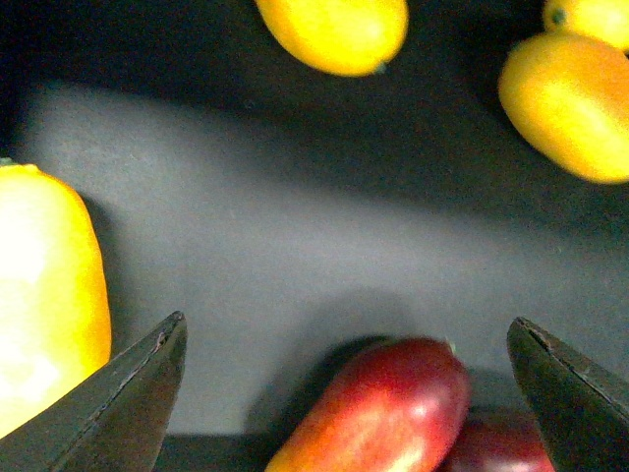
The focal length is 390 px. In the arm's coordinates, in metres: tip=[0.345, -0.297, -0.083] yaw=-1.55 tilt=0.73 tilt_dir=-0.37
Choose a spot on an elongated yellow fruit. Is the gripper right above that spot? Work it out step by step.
Elongated yellow fruit: pixel (44, 296)
Going straight down, the gripper lands at: (256, 309)
Gap right in the picture ≈ -0.088 m
Gap up in the picture ≈ 0.006 m
Picture right, in the arm's axes = (cos(yaw), sin(yaw)) = (cos(-1.55), sin(-1.55)) = (0.021, -1.000)
Picture up, in the arm's axes = (-sin(yaw), cos(yaw)) = (1.000, 0.021)
Move = gap right * picture right + gap up * picture up = -0.088 * (0.021, -1.000) + 0.006 * (1.000, 0.021) = (0.004, 0.088) m
Goal = tip + move = (0.345, -0.297) + (0.004, 0.088) = (0.349, -0.209) m
Distance to move = sqrt(0.004^2 + 0.088^2) = 0.088 m
Lined up (within 0.02 m)? 0.088 >= 0.02, so no
